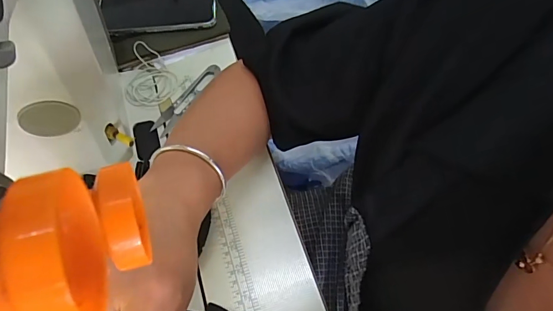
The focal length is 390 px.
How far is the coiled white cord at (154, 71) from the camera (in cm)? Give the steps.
Edge pixels: (133, 46), (183, 90)
Actual size ≈ 8.6 cm
Apparent size = √((183 - 133)² + (90 - 46)²) = 67 px
Depth = focal length × actual size / apparent size = 390 × 8.6 / 67 = 50.1 cm
